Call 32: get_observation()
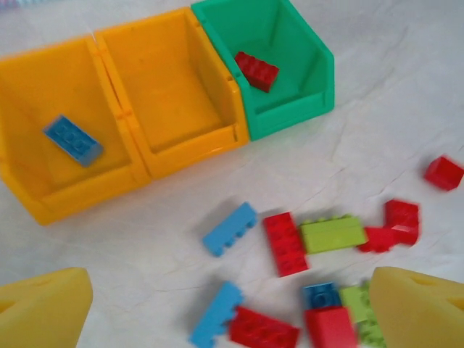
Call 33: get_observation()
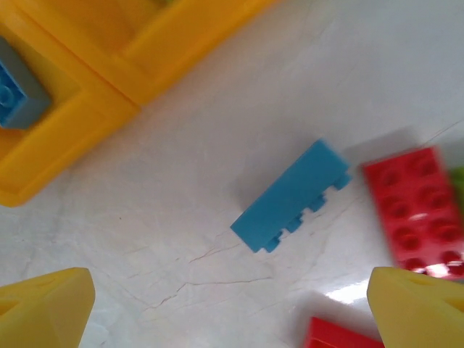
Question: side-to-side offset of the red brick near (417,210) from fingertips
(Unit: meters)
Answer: Right 0.090 metres.

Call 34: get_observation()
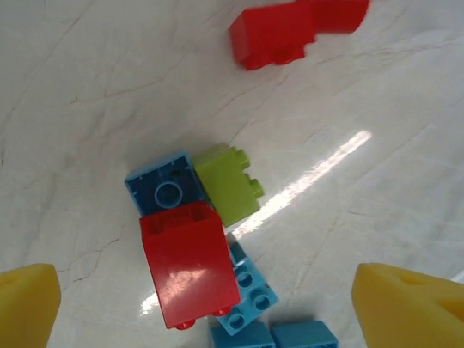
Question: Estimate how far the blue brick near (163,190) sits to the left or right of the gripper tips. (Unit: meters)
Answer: Left 0.019 metres.

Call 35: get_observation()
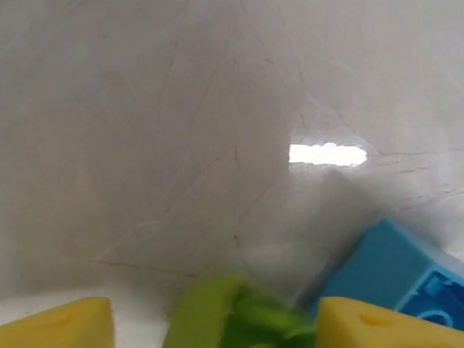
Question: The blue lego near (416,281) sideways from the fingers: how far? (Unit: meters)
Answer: Right 0.046 metres.

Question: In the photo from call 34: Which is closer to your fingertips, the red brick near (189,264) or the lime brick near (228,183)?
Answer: The red brick.

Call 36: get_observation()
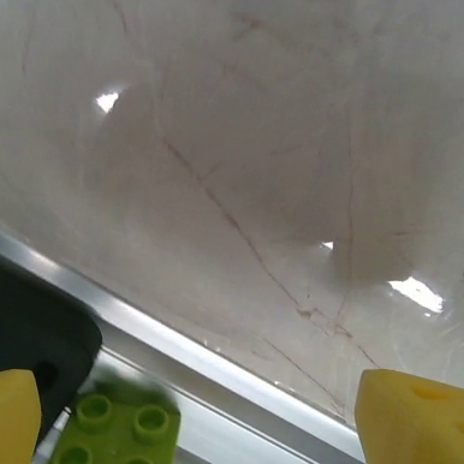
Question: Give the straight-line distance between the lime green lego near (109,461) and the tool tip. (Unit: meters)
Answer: 0.047 metres.

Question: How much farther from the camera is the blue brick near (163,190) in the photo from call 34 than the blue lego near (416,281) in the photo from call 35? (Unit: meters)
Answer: 0.060 metres.

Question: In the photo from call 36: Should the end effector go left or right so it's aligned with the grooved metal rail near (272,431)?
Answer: Right.

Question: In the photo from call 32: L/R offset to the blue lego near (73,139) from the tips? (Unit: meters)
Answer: Left 0.180 metres.

